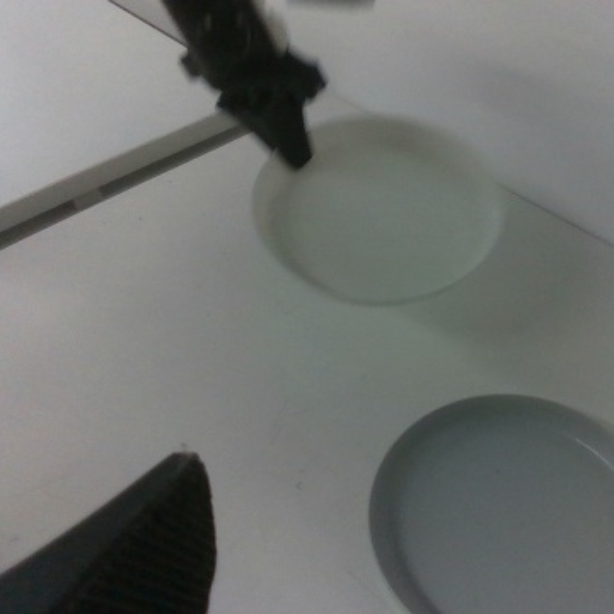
Input: side-to-side offset of the grey bowl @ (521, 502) from fingertips
(in mm)
Output: 65 mm right
Input: fingertips to the grey bowl, forward component along the gripper's axis only (mm)?
Output: roughly 331 mm
